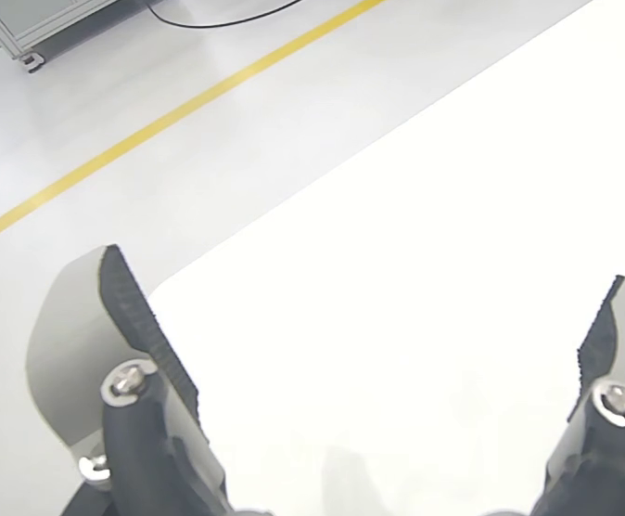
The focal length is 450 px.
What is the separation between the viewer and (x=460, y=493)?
0.212 meters

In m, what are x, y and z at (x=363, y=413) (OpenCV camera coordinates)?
(0.029, 0.089, 0.251)

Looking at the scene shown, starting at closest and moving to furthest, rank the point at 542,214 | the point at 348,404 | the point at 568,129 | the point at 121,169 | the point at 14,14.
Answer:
the point at 348,404 < the point at 542,214 < the point at 568,129 < the point at 121,169 < the point at 14,14

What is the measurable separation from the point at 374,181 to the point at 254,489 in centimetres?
23.2

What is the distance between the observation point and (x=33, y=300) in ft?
4.417

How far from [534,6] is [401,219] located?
1689 mm

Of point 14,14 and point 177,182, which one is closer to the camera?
point 177,182

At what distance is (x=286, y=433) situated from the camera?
0.846 feet

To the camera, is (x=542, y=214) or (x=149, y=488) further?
(x=542, y=214)

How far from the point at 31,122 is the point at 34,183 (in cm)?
51.2

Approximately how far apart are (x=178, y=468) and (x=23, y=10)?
2.948 meters

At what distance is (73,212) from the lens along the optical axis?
155.7cm

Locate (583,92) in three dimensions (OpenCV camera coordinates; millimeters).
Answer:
(233, -144, 349)

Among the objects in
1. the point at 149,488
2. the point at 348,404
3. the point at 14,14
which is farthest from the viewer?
the point at 14,14

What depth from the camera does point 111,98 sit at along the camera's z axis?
2009 mm

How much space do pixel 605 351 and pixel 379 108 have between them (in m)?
1.434

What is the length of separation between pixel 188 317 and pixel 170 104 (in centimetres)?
169.6

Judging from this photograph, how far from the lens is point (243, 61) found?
1875 mm

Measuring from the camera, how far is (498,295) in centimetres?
26.7

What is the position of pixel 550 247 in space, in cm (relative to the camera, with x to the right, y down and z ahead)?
(15.8, -0.7, 27.6)

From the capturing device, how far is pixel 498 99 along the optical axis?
373mm

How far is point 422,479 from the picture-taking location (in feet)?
0.726
